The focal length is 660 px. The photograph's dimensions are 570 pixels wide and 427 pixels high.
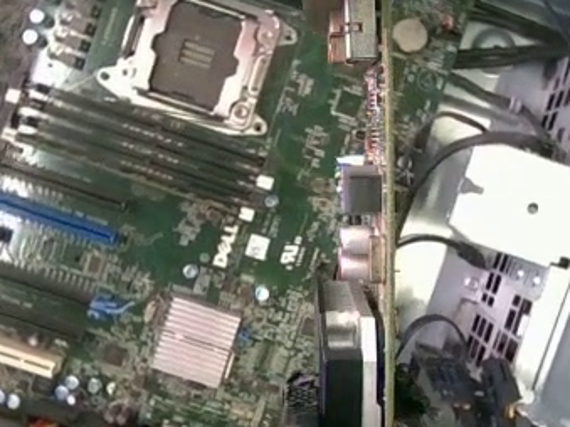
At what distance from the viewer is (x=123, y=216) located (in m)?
0.39

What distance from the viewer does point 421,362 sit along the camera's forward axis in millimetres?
324

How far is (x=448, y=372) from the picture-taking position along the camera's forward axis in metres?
0.30

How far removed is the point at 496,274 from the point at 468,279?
25 millimetres

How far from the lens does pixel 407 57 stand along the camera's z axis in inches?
15.14

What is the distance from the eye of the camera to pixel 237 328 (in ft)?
1.28

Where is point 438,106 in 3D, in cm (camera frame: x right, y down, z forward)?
(9.0, -6.3, 38.6)

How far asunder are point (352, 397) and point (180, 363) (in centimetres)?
27.5

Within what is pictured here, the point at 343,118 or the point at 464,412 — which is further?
the point at 343,118

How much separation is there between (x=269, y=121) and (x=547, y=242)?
0.17 meters

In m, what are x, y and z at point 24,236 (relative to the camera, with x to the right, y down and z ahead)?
(-0.152, 0.013, 0.395)

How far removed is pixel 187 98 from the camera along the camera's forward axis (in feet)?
1.27

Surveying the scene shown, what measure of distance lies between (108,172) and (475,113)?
221 millimetres

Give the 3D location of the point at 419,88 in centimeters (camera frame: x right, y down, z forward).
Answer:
(7.9, -7.4, 38.6)

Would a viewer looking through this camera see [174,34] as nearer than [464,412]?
No

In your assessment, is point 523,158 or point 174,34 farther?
point 174,34

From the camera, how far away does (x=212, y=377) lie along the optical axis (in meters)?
0.39

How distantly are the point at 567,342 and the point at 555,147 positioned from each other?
98 millimetres

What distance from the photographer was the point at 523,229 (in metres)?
0.31

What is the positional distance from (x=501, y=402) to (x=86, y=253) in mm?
244

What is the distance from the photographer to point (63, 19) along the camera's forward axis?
38.7 cm
